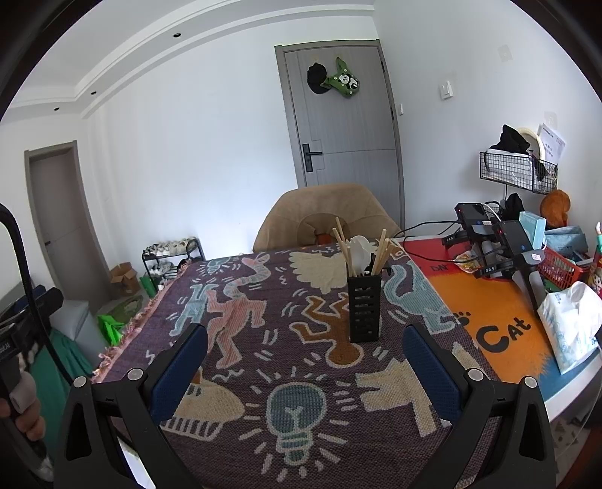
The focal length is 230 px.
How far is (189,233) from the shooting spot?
2.044 meters

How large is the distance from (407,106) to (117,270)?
3395mm

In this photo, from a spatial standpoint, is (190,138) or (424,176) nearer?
(424,176)

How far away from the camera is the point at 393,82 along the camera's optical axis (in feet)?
4.386

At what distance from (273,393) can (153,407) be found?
26.1 centimetres

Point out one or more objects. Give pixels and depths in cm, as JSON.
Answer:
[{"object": "chopsticks", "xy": [380, 248], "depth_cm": 26.8}, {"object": "black holder", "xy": [364, 308], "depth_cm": 31.8}, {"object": "white utensil", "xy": [358, 248], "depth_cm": 33.6}]

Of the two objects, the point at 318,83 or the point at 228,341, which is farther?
the point at 318,83

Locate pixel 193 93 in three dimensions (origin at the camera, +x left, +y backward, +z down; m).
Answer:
(0.975, -1.470, -1.449)

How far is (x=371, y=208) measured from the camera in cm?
80.2

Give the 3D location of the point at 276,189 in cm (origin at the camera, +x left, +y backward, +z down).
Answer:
(23.1, -185.3, -57.9)

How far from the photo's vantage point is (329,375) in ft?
0.960

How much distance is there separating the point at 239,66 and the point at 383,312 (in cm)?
208.5

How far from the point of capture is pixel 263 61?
53.81 inches

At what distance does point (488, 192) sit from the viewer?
2.333 feet

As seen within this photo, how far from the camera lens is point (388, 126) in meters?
1.576

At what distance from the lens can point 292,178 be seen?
181.0 cm

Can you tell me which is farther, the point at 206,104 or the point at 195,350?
the point at 206,104

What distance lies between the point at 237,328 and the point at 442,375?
410mm
